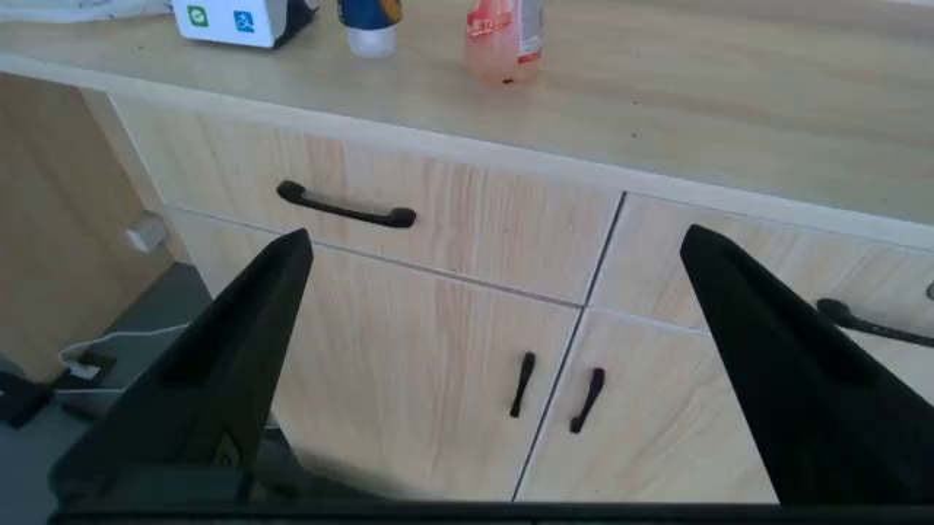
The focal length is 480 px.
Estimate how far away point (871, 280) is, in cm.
33.7
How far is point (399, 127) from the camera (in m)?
0.360
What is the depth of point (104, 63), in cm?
42.2
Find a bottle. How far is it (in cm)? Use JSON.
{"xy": [504, 21], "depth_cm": 35.7}
